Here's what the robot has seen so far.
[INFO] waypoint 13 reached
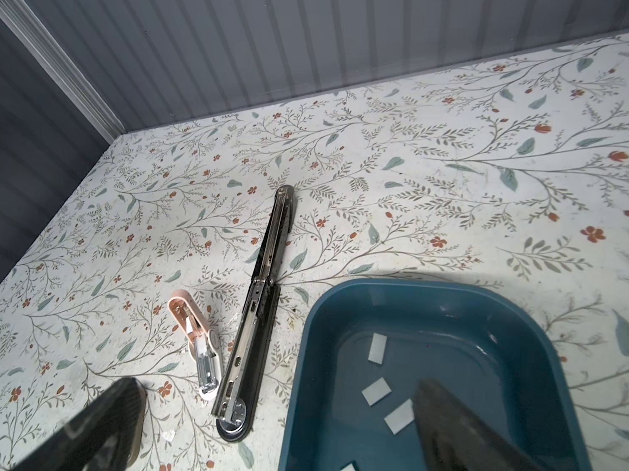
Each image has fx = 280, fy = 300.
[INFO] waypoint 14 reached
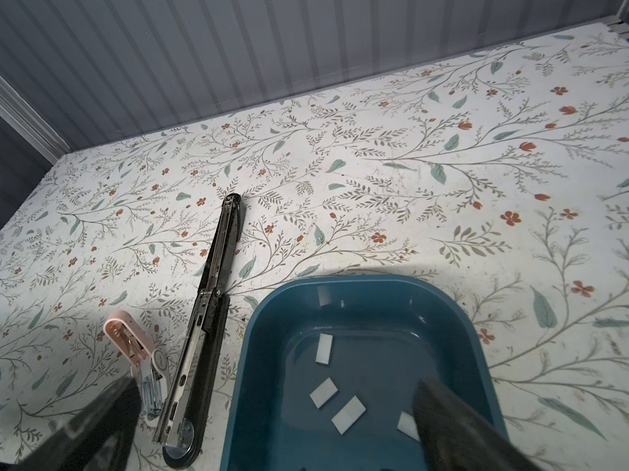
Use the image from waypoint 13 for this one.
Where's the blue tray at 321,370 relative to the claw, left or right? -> right
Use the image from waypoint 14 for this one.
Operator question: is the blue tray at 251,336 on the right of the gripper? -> No
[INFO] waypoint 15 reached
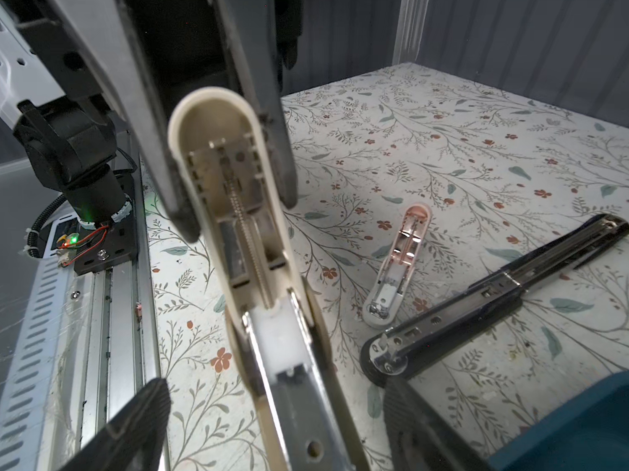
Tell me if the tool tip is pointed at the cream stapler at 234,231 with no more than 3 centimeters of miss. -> No
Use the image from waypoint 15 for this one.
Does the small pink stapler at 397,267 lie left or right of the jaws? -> right
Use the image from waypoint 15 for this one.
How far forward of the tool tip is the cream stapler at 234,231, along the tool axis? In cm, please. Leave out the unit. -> 0.9
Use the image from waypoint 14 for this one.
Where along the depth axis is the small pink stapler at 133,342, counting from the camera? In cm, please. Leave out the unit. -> 29.5
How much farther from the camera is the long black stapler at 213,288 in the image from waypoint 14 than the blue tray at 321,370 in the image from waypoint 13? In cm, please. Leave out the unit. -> 6.9
